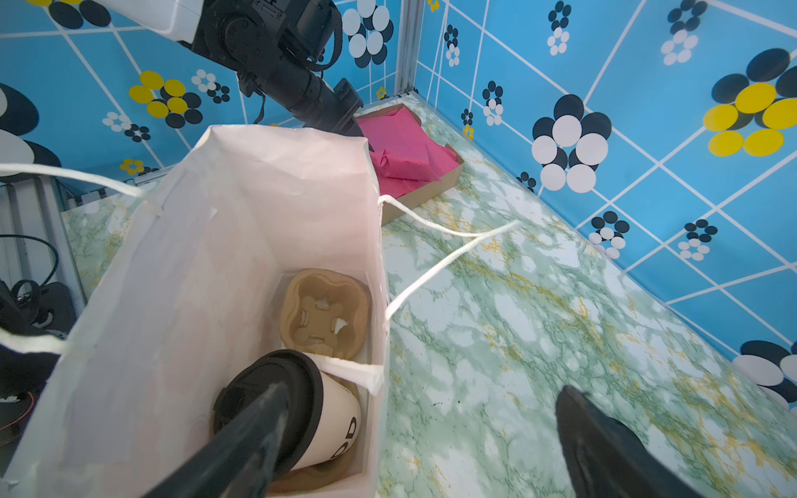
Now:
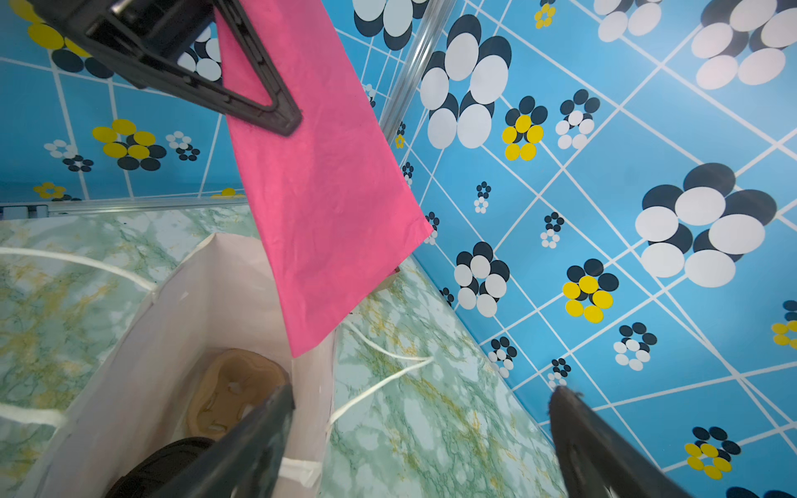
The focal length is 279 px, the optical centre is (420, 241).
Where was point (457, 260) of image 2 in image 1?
[534, 133]
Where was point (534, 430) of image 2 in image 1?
[661, 310]
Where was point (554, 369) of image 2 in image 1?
[689, 235]
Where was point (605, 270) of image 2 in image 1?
[792, 63]
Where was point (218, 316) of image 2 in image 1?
[273, 236]
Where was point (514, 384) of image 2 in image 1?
[628, 263]
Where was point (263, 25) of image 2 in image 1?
out of view
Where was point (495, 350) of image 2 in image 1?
[597, 230]
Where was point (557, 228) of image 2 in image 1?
[693, 24]
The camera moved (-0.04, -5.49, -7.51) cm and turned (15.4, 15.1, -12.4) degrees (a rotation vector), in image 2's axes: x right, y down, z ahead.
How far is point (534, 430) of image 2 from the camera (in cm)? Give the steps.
In image 1: (661, 310)
Lens distortion: small, but non-square pixels can throw off triangulation
Depth ≈ 60.2 cm
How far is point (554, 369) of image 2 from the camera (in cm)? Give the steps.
In image 1: (689, 235)
Lens distortion: small, but non-square pixels can throw off triangulation
Depth ≈ 61.0 cm
